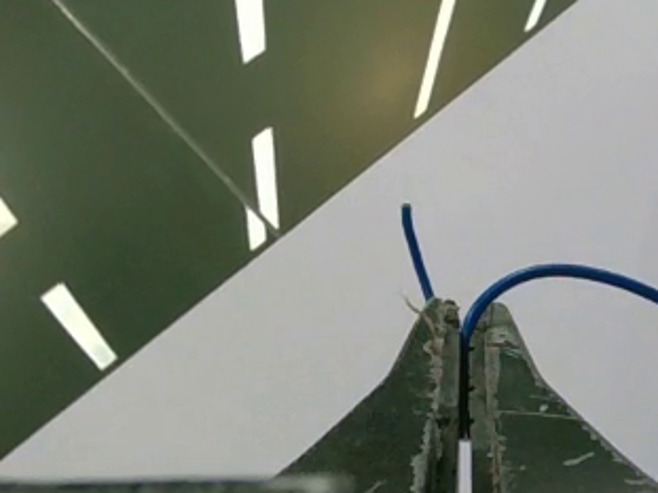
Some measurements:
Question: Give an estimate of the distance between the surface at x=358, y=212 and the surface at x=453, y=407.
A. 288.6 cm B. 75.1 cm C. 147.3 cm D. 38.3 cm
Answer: B. 75.1 cm

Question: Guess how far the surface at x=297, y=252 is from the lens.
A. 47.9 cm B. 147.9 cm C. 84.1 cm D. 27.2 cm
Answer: C. 84.1 cm

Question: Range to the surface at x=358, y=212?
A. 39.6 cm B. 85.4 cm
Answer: B. 85.4 cm

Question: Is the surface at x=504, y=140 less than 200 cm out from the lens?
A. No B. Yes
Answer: B. Yes

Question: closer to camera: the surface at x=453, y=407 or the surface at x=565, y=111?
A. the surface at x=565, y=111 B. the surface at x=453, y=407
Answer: B. the surface at x=453, y=407

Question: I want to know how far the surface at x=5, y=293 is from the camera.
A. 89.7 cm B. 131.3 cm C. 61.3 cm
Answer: B. 131.3 cm

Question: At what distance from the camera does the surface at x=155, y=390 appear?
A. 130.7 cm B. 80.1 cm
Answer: B. 80.1 cm

